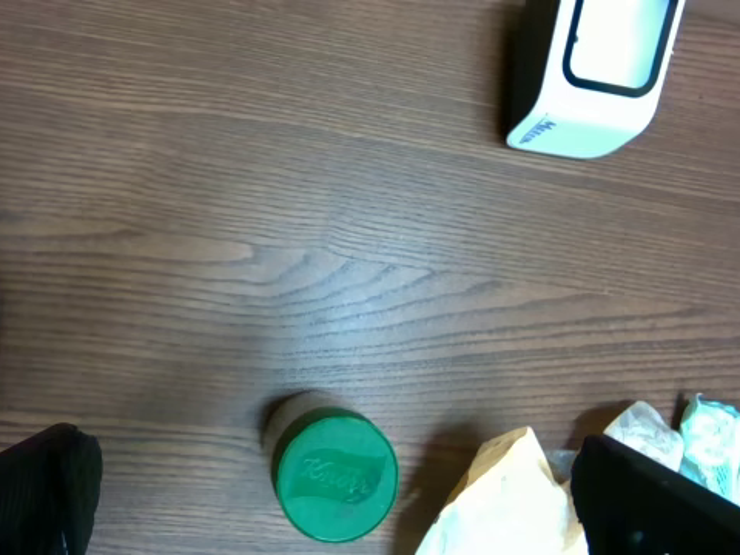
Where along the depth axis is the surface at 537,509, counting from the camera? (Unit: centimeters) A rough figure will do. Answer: approx. 32 cm
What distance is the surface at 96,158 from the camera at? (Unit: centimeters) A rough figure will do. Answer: approx. 31 cm
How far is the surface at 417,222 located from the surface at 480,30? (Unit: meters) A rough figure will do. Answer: approx. 0.17 m
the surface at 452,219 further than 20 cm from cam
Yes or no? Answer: yes
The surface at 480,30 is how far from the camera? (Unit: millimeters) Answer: approx. 400 mm
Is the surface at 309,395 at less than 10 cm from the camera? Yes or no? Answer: no
